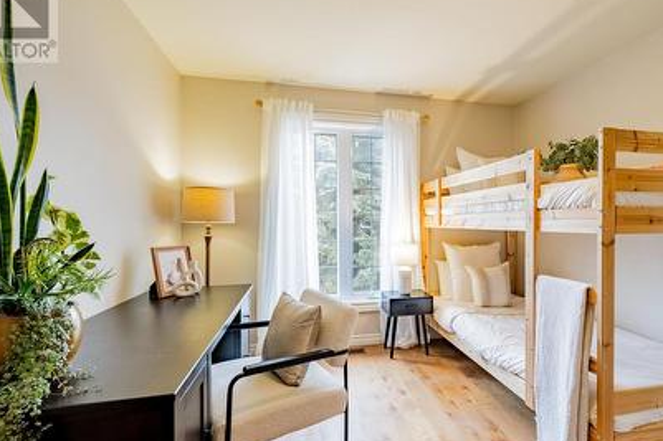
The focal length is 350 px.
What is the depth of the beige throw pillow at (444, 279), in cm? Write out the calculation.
Edge pixels: (441, 259), (446, 297)
Actual span ~ 38.4 cm
Apparent span = sqrt((446 - 441)**2 + (297 - 259)**2) = 38 px
Depth = focal length * actual span / apparent span = 350 * 38.4 / 38 = 353.7 cm
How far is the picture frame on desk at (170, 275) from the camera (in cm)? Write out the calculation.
Edge pixels: (166, 246), (166, 297)
Actual span ~ 32.9 cm
Apparent span = 297 - 246 = 51 px
Depth = focal length * actual span / apparent span = 350 * 32.9 / 51 = 225.8 cm
